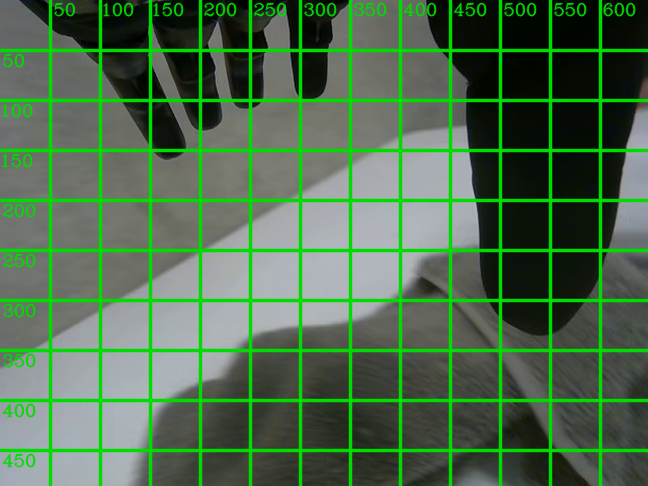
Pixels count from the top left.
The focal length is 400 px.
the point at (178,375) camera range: 38.3 centimetres
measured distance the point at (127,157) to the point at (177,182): 8.5 centimetres
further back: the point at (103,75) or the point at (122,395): the point at (103,75)
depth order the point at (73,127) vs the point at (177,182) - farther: the point at (177,182)
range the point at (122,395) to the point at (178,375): 5.9 centimetres
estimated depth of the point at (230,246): 66.3 centimetres
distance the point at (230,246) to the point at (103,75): 31.2 centimetres
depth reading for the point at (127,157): 60.9 centimetres
